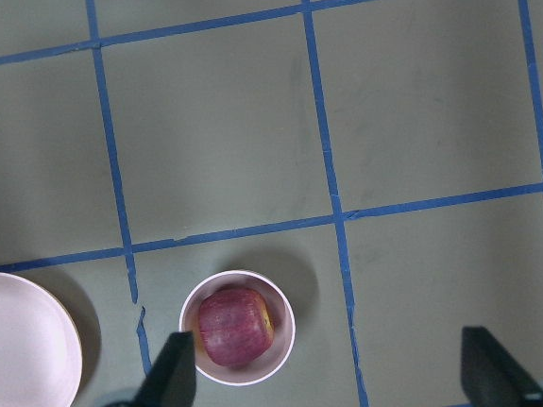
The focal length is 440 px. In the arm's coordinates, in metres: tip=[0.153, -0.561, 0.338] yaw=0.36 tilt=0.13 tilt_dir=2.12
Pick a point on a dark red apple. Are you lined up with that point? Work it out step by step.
Dark red apple: pixel (235, 324)
Where the gripper would land: (314, 239)
Offset right in the image ≈ -0.082 m
Offset up in the image ≈ -0.075 m
Image right, in the arm's axes = (cos(yaw), sin(yaw)) = (cos(0.36), sin(0.36)) = (0.936, 0.352)
Image up, in the arm's axes = (-sin(yaw), cos(yaw)) = (-0.352, 0.936)
Move = offset right · image right + offset up · image up = -0.082 · (0.936, 0.352) + (-0.075) · (-0.352, 0.936) = (-0.050, -0.099) m
New position = tip + move = (0.153, -0.561) + (-0.050, -0.099) = (0.103, -0.660) m
Length of the move = √((-0.050)² + (-0.099)²) = 0.111 m
Lined up (within 0.02 m)? 0.111 ≥ 0.02, so no
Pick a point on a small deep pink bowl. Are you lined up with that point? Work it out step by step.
Small deep pink bowl: pixel (273, 359)
Where the gripper would land: (314, 239)
Offset right in the image ≈ -0.048 m
Offset up in the image ≈ -0.121 m
Image right, in the arm's axes = (cos(yaw), sin(yaw)) = (cos(0.36), sin(0.36)) = (0.936, 0.352)
Image up, in the arm's axes = (-sin(yaw), cos(yaw)) = (-0.352, 0.936)
Move = offset right · image right + offset up · image up = -0.048 · (0.936, 0.352) + (-0.121) · (-0.352, 0.936) = (-0.002, -0.130) m
New position = tip + move = (0.153, -0.561) + (-0.002, -0.130) = (0.151, -0.691) m
Length of the move = √((-0.002)² + (-0.130)²) = 0.130 m
Lined up (within 0.02 m)? 0.130 ≥ 0.02, so no
